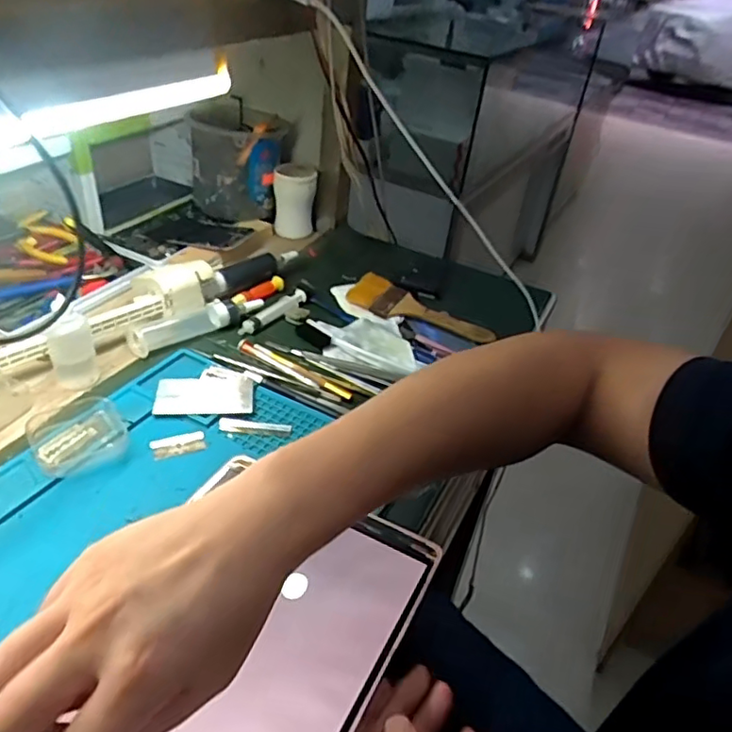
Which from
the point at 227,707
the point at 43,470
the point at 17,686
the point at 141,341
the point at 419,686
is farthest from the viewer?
the point at 141,341

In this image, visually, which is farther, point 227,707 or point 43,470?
point 43,470

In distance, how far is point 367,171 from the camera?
0.732m

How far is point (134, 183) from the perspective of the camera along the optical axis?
2.880 feet

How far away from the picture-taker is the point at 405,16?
148.5 cm

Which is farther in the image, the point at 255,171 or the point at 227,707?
the point at 255,171

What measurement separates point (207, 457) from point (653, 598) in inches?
33.68

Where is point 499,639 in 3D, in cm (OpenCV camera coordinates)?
(25.6, 52.3, 116.6)

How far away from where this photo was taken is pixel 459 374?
0.356 meters

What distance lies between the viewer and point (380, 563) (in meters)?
0.399

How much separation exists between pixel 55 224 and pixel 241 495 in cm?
54.9

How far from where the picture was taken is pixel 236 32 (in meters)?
0.550

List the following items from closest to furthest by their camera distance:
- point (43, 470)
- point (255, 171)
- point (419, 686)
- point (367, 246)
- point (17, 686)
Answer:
point (17, 686)
point (419, 686)
point (43, 470)
point (255, 171)
point (367, 246)

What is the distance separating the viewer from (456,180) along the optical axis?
136.3 centimetres

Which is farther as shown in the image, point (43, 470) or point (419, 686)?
point (43, 470)

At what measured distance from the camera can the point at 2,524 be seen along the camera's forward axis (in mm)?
398

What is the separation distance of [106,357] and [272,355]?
15.4cm

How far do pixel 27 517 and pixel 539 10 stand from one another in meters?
2.101

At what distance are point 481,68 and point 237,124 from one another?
0.638 metres

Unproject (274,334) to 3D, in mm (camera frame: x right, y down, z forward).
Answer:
(-92, -32, 608)

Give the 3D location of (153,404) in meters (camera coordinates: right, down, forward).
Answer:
(-0.176, 0.032, 0.503)

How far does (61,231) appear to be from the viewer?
0.673 meters

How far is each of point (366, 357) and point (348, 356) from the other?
0.017 m
